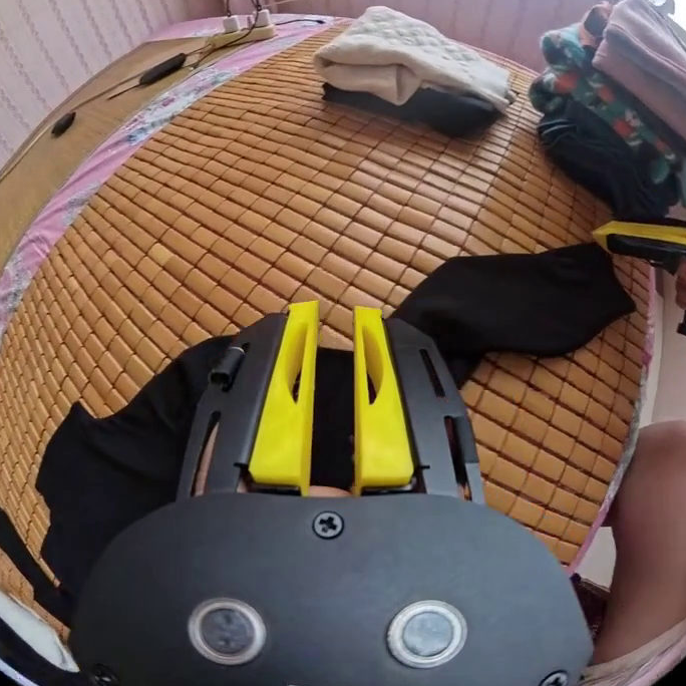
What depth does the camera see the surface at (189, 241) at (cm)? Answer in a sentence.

The camera sees the surface at (189, 241) at a depth of 32.0 cm.

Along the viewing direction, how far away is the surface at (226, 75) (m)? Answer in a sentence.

The estimated depth of the surface at (226, 75) from the camera is 0.428 m.

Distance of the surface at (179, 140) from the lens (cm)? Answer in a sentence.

The estimated depth of the surface at (179, 140) from the camera is 37.7 cm.

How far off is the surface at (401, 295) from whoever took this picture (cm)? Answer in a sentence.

From the lens, the surface at (401, 295) is about 29.2 cm away.

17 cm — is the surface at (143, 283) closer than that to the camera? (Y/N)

N.

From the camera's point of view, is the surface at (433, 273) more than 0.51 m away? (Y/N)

N.

